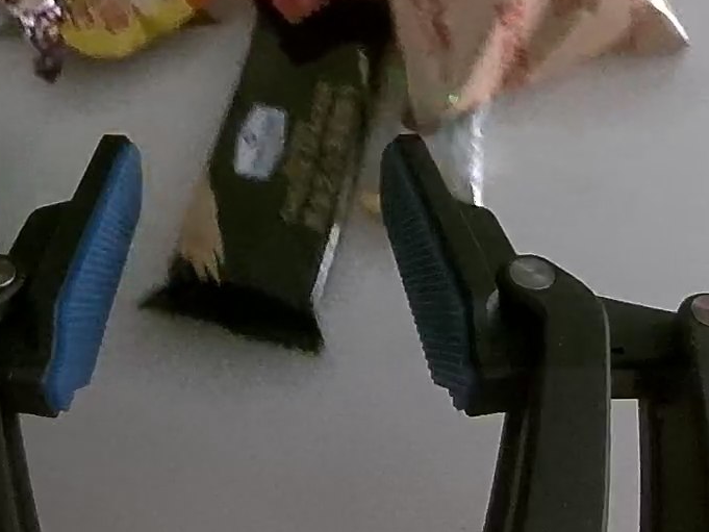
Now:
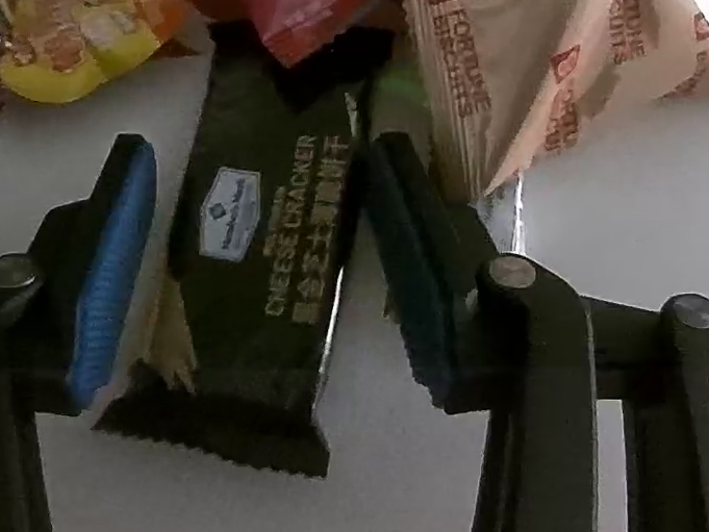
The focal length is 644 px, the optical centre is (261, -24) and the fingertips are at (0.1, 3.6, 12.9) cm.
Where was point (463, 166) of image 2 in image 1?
[430, 96]
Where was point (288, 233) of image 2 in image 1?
[305, 158]
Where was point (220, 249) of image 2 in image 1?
[250, 169]
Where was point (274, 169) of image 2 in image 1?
[296, 108]
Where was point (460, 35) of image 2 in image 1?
out of view
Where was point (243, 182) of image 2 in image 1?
[271, 117]
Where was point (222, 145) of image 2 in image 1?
[251, 88]
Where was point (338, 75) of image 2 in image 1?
[349, 36]
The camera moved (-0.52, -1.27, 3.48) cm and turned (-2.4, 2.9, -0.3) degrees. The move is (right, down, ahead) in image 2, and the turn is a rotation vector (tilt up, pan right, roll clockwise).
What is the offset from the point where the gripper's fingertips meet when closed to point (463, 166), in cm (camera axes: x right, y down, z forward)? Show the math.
Same point in image 1: (430, 96)
Lens distortion: too large to triangulate
Depth ≈ 10.7 cm
Right of the camera ≈ 3.6 cm
Down from the camera ≈ 3.4 cm
Offset = (right, down, depth) − fingertips = (3.6, 3.4, 10.7) − (0.1, 3.6, 12.9) = (3.5, -0.2, -2.2) cm
Between the fingers? maybe
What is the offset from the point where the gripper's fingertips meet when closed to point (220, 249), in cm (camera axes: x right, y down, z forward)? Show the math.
Same point in image 1: (250, 169)
Lens distortion: too large to triangulate
Depth ≈ 11.0 cm
Right of the camera ≈ -0.7 cm
Down from the camera ≈ 5.0 cm
Offset = (right, down, depth) − fingertips = (-0.7, 5.0, 11.0) − (0.1, 3.6, 12.9) = (-0.8, 1.4, -1.9) cm
Between the fingers? yes
